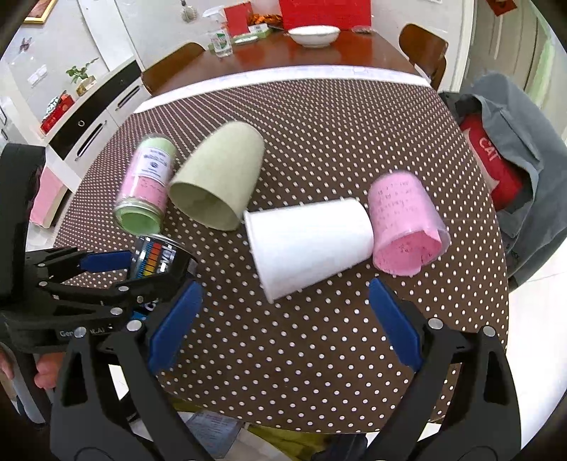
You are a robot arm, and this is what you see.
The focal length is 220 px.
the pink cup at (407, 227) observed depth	5.2in
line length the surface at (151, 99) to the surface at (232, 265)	25.3in
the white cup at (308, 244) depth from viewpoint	5.6in
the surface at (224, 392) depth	5.5in
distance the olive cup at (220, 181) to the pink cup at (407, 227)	5.8in
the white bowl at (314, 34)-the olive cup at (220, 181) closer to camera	the olive cup
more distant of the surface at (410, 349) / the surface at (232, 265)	the surface at (232, 265)
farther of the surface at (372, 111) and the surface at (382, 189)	the surface at (372, 111)
